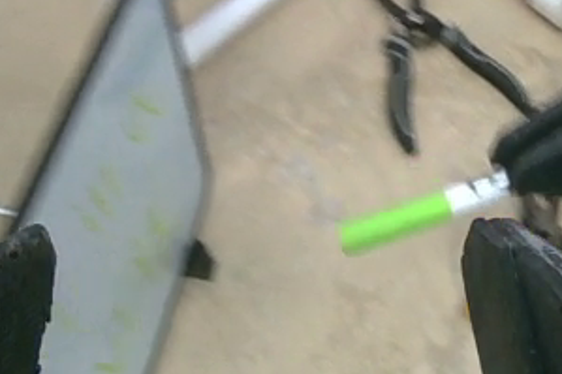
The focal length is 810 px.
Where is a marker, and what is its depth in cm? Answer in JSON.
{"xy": [461, 200], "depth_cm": 29.2}
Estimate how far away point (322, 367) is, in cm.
50.0
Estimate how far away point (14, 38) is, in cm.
55.3
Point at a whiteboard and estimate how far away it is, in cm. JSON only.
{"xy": [119, 190], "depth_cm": 35.7}
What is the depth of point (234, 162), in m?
0.557
